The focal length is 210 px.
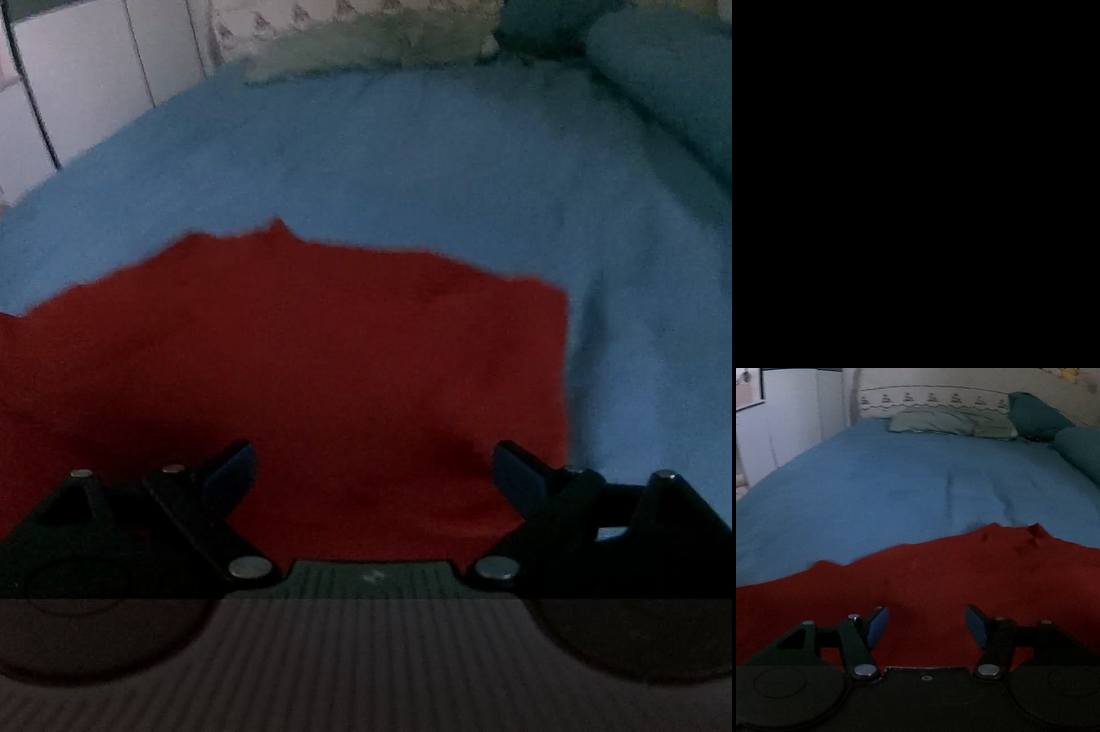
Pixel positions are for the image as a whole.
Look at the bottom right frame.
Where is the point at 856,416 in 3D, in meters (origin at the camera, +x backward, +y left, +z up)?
(-1.310, 0.483, 1.029)

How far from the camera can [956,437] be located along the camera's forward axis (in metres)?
0.862

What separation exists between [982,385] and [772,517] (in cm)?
142.6

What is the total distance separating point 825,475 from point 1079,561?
2.012 feet

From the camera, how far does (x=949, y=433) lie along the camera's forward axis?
0.922 metres

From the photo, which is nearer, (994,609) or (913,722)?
(913,722)

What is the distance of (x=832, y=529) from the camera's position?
32.8cm

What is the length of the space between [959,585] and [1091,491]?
635mm

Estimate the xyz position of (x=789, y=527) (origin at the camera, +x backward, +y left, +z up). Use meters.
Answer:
(-0.332, 0.239, 0.044)

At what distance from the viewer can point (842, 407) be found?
49.49 inches

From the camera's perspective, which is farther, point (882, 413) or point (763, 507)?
point (882, 413)

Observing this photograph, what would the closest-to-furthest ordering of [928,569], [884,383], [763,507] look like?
1. [928,569]
2. [763,507]
3. [884,383]

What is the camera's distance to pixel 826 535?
31.5cm

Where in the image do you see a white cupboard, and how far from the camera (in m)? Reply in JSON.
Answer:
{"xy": [789, 418], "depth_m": 0.728}

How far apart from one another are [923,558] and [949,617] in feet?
0.303

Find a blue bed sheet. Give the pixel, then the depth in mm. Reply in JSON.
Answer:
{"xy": [901, 485], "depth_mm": 444}

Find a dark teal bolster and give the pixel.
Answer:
[1097, 460]

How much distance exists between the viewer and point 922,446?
714mm

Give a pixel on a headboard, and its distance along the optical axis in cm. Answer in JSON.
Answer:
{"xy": [935, 399], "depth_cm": 112.2}

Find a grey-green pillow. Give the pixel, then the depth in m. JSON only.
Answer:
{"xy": [952, 421], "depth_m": 0.906}

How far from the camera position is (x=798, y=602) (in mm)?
219

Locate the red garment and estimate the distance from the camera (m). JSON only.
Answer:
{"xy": [957, 575], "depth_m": 0.253}

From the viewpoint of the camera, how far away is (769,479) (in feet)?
1.657
